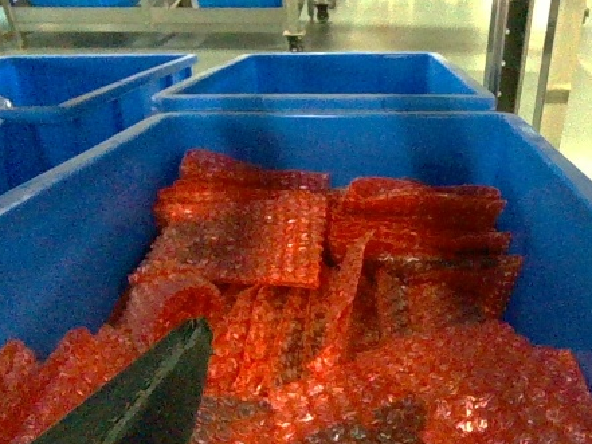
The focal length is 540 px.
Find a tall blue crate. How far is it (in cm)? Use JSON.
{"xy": [35, 266], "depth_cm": 31.3}
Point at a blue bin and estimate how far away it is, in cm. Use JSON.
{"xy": [313, 82], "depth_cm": 97.3}
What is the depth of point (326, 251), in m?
0.424
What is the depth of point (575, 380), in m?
0.260
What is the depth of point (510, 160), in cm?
46.4
